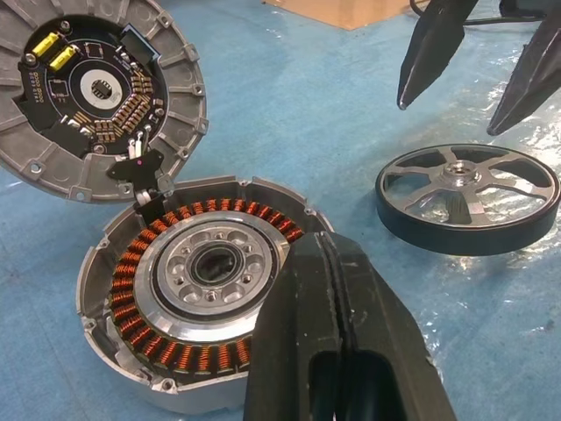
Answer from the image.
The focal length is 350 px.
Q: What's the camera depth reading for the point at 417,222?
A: approx. 16.5 cm
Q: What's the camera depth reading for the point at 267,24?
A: approx. 41.8 cm
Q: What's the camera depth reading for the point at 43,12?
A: approx. 12.4 cm
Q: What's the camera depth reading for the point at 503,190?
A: approx. 18.4 cm
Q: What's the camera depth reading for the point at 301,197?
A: approx. 15.3 cm
